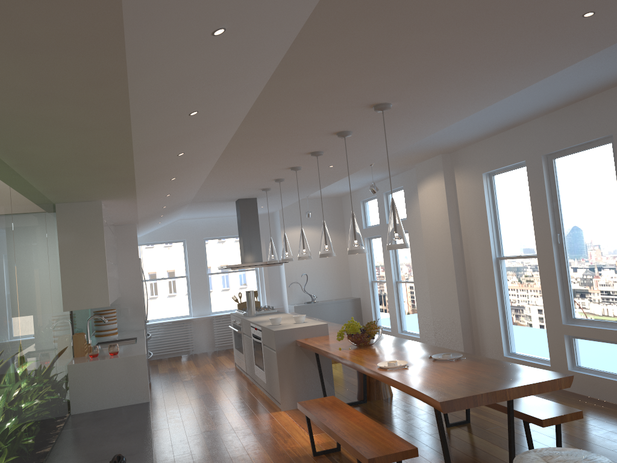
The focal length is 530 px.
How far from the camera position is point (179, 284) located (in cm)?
1015

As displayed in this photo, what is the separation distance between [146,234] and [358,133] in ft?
21.2

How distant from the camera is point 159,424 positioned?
5.49m

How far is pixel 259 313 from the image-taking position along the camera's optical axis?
7646 mm

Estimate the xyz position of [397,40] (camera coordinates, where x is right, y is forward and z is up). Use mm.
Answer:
(425, 2556, 915)

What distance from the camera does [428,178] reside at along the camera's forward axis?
23.5 ft

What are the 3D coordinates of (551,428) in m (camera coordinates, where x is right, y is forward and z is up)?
(1.94, 4.26, -1.57)

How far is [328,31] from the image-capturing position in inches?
93.9

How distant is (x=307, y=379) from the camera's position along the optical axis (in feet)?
18.5

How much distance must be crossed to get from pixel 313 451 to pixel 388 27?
125 inches

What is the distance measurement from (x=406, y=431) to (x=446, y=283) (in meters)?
2.80

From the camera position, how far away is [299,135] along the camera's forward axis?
4.30 meters

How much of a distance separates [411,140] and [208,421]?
3423 millimetres

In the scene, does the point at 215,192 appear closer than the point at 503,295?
No

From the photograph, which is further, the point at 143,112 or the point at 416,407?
the point at 416,407

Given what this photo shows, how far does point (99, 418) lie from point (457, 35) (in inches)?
159

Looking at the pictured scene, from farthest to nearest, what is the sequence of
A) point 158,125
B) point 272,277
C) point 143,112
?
1. point 272,277
2. point 158,125
3. point 143,112

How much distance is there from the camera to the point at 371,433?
3.41 metres

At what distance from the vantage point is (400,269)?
28.4 feet

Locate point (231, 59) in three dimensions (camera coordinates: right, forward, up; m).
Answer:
(-0.34, 2.31, 0.75)

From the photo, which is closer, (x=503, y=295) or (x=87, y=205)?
(x=87, y=205)

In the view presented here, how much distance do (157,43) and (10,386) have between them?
6.80 ft

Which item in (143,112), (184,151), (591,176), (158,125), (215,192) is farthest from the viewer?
(215,192)
